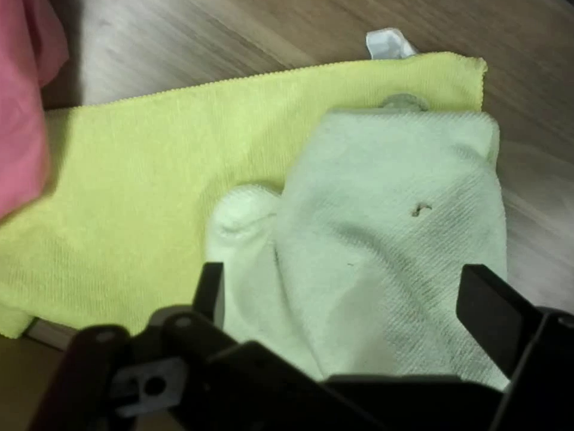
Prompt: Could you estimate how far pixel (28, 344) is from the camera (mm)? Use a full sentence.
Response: Pixel (28, 344) is at a depth of 284 mm.

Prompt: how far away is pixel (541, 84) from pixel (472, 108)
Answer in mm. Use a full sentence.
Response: The estimated distance from pixel (541, 84) to pixel (472, 108) is 49 mm.

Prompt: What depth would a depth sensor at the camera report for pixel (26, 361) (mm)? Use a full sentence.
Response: By my estimate, pixel (26, 361) is 270 mm from the camera.

